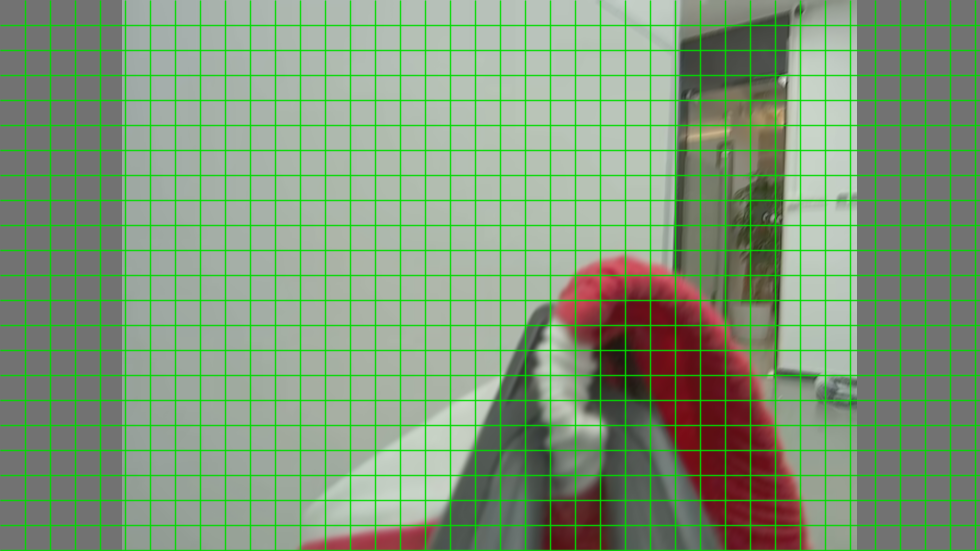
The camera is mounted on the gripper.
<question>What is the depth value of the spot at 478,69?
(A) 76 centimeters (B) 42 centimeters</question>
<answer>A</answer>
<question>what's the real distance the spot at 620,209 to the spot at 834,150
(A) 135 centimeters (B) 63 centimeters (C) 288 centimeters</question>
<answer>C</answer>
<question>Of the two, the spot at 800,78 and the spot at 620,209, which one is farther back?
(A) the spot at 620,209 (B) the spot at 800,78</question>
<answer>B</answer>
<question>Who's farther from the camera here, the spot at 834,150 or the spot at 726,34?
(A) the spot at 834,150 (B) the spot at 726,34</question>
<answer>B</answer>
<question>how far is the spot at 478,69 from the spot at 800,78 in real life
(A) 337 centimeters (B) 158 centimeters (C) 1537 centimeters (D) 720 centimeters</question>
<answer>A</answer>
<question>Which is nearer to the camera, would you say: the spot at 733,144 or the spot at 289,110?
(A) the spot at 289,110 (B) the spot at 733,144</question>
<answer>A</answer>
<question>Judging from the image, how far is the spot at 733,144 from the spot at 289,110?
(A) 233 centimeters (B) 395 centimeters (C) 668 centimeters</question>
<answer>B</answer>
